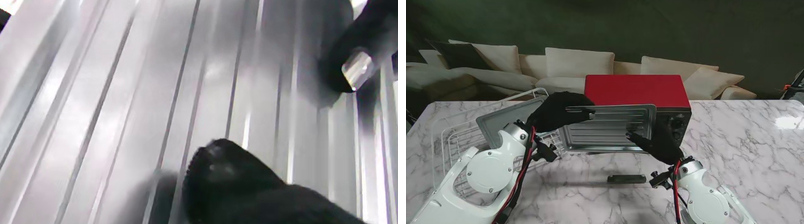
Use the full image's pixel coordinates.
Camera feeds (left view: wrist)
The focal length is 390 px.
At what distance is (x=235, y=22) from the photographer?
6.59 inches

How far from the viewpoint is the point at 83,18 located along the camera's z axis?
11.2 cm

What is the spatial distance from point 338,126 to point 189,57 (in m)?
0.085

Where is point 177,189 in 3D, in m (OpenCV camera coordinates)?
(-0.006, 0.022, 0.110)

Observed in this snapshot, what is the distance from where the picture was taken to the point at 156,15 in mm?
138

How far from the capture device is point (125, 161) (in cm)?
10.3

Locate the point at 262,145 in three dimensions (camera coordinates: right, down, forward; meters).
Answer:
(0.022, 0.012, 0.145)

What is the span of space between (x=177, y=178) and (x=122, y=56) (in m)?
0.040

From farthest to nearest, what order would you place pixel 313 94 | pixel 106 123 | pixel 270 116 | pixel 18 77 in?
pixel 313 94 → pixel 270 116 → pixel 106 123 → pixel 18 77

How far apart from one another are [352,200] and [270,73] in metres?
0.059

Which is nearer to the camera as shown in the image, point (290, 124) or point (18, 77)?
point (18, 77)

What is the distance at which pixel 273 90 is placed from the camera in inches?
6.46

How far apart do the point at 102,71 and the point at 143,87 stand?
0.014 metres

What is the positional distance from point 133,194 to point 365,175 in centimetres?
11.6

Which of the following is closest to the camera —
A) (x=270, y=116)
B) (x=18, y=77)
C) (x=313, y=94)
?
(x=18, y=77)

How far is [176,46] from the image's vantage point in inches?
5.41

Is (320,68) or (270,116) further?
(320,68)

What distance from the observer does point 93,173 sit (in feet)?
0.310

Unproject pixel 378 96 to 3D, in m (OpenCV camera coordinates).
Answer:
(0.084, -0.006, 0.212)

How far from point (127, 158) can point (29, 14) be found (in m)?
0.045

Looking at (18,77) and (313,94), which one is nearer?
(18,77)

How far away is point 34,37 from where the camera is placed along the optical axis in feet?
0.298

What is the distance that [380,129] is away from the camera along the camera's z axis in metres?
0.198
